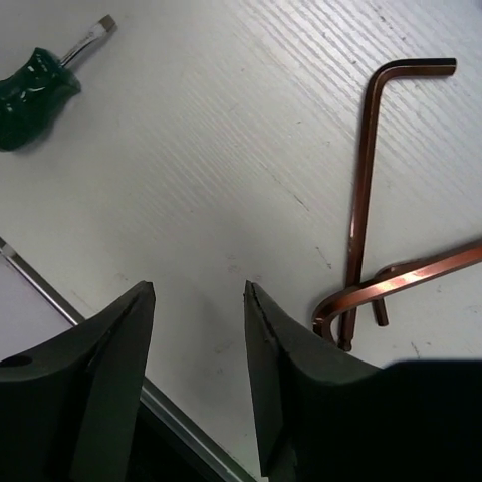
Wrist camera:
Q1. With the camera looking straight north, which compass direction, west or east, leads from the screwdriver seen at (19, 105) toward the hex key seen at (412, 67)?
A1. east

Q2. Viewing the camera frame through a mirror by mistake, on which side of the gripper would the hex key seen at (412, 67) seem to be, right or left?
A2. left

